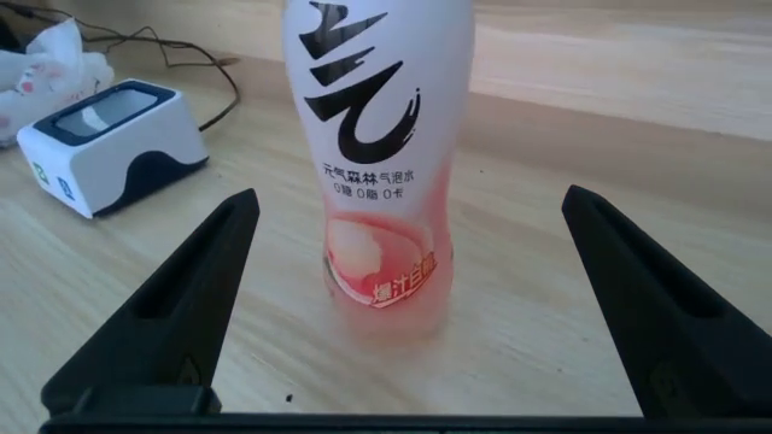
For the white barcode scanner, the stationary target, which direction must the bottle be moved horizontally in the image?
1. right
2. left
2
Is the white barcode scanner thinner than 270 mm across?
1. No
2. Yes
2
Taking the white barcode scanner as the reference, is the bottle closer or farther from the camera's point of view?
1. farther
2. closer
2
